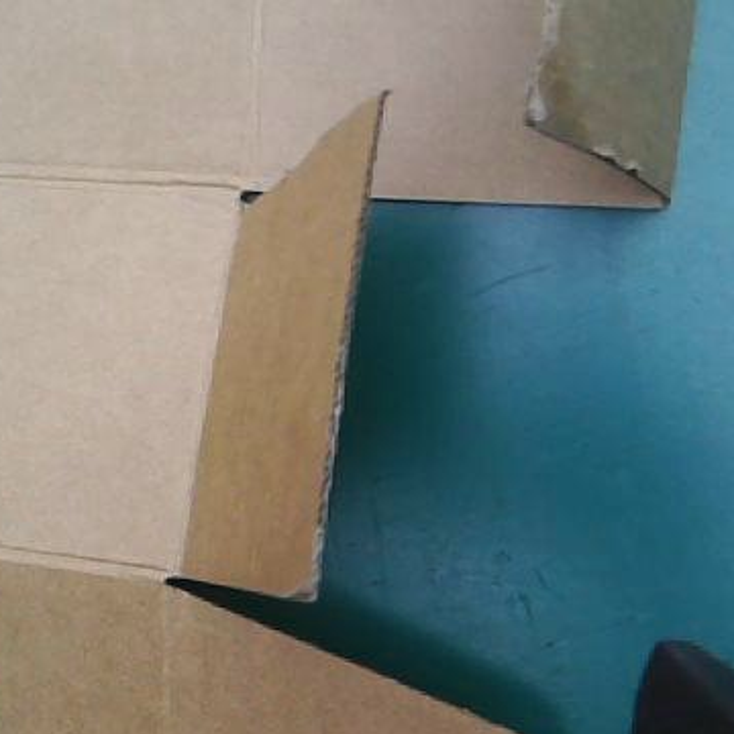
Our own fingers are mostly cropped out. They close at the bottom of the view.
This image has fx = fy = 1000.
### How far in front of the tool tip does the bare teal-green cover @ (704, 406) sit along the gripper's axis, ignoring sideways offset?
0.117 m

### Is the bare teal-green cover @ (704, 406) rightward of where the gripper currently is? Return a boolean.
true

